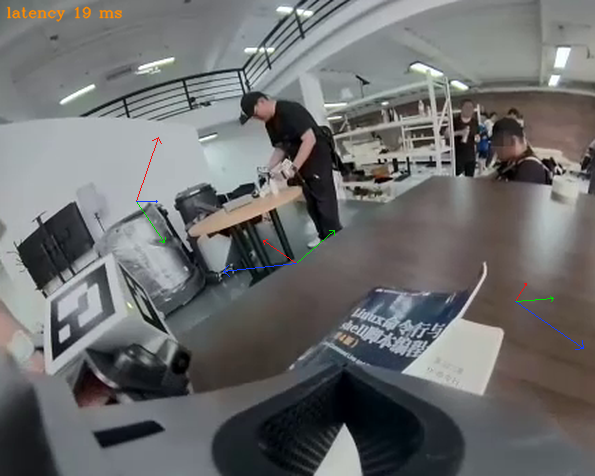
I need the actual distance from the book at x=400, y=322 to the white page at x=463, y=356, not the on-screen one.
3.3 inches

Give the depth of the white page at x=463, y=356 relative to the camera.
5.6 inches

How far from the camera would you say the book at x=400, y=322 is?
8.4 inches

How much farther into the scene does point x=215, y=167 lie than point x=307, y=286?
213.5 inches

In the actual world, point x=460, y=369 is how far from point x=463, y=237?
13.6 inches

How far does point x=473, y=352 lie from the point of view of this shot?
5.5 inches

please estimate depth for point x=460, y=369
5.2 inches

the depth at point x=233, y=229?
75.3 inches

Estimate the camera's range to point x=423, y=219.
20.0 inches

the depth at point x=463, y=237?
14.5 inches

